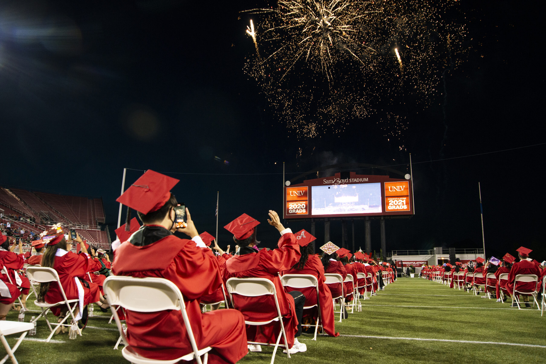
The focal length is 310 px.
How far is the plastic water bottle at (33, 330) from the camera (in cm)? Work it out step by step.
Edges: (34, 316), (31, 335)
Real size ≈ 27.0 cm
Size in pixels = √((34 - 31)² + (335 - 316)²) = 19 px
Distance = focal length · real size / size in pixels = 310 · 27.0 / 19 = 440.5 cm
